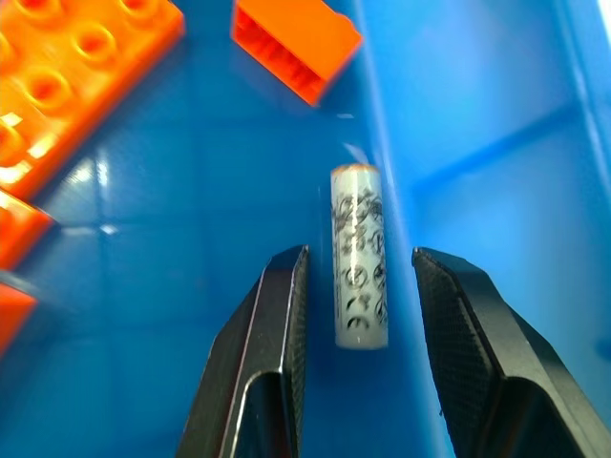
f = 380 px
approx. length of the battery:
47 mm
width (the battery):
13 mm
